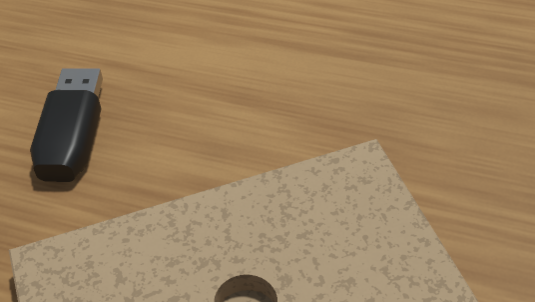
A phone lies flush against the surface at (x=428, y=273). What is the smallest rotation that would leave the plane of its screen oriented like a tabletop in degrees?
0°

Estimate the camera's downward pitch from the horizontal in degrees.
48°

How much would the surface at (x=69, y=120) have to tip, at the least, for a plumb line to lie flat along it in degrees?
90°

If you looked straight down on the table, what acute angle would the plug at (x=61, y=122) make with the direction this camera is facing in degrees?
5°

